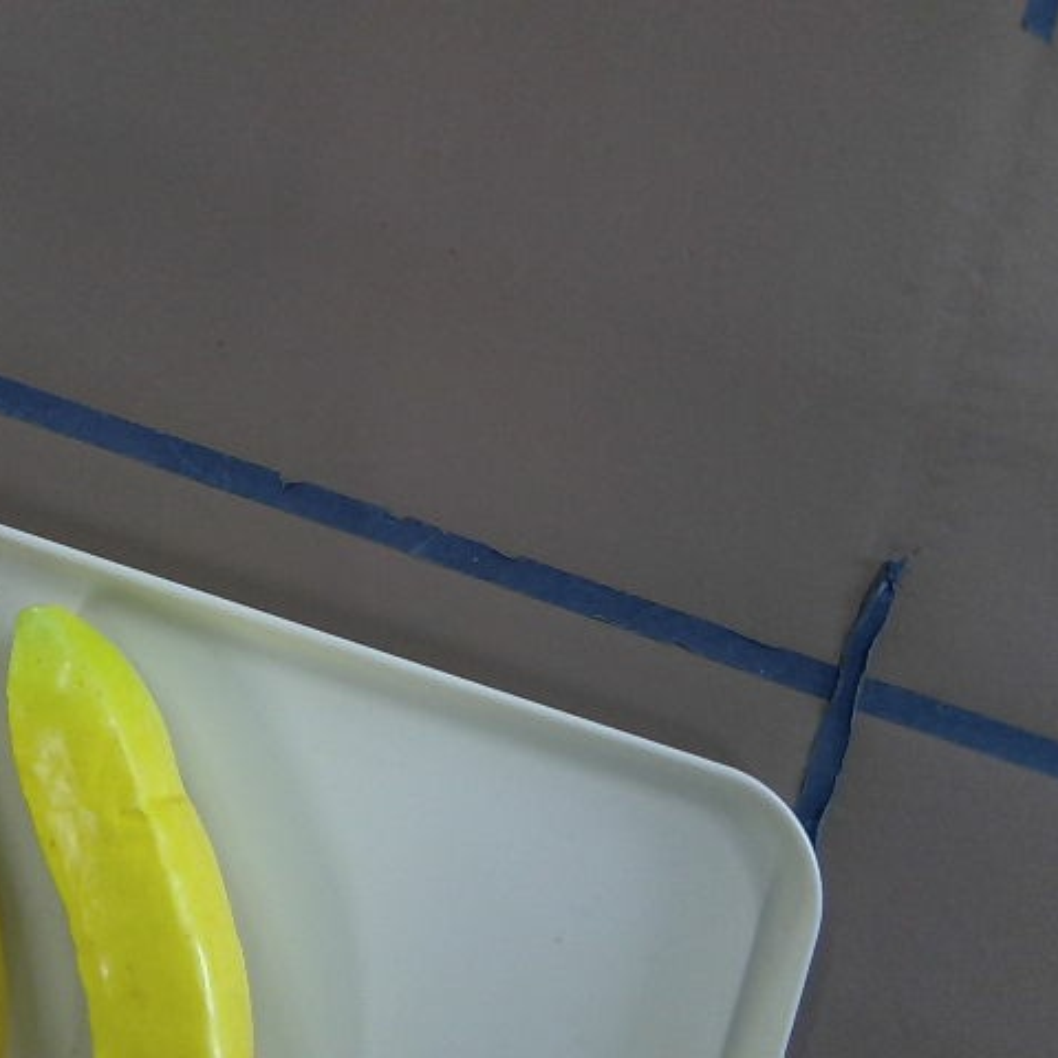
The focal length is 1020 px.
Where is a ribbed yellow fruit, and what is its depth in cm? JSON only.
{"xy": [126, 847], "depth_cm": 24.3}
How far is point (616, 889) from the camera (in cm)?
27.4
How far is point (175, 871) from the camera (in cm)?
24.3
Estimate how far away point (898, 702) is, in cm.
28.5
